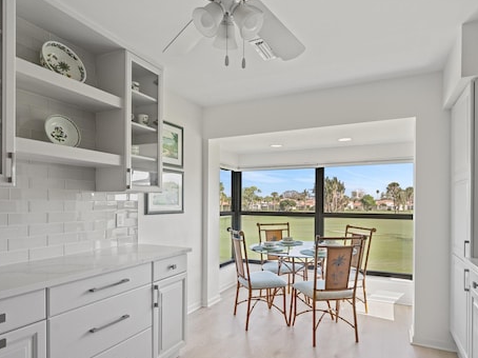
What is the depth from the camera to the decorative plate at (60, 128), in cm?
214.5
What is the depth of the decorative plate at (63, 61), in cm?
208.0
